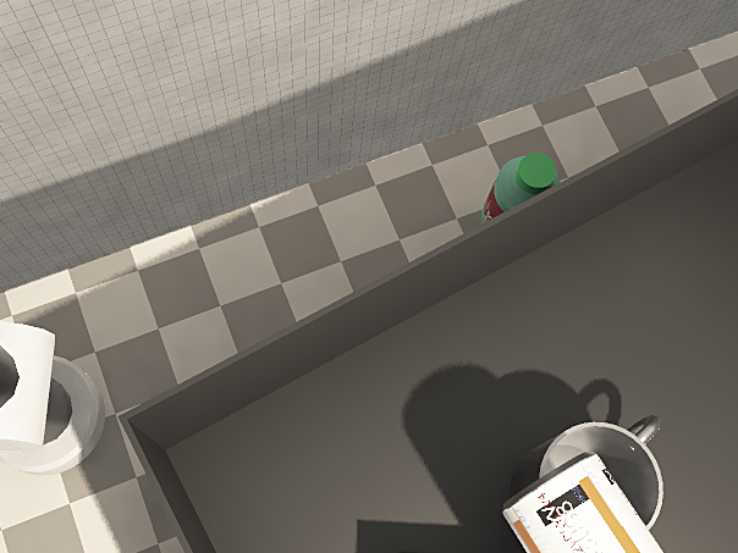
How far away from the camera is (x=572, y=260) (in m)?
0.850

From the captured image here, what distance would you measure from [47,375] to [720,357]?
21.67 inches

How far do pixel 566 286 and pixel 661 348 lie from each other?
96 mm

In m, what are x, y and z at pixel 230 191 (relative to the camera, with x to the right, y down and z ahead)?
(-0.187, -0.115, 1.291)

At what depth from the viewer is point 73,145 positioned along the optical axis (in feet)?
3.335

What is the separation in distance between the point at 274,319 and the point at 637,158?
324 millimetres

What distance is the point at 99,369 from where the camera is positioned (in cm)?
80.2

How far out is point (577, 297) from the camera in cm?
84.0

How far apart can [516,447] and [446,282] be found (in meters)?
0.151

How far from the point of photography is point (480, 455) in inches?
31.31

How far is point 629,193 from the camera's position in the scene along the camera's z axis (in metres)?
0.845

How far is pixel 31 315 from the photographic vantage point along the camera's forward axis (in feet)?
2.665

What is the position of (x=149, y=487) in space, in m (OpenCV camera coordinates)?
(-0.177, 0.171, 0.776)

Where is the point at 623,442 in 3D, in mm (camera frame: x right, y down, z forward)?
(188, 123, 716)

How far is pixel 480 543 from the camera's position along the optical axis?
0.775 m

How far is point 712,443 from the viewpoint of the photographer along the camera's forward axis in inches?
31.84
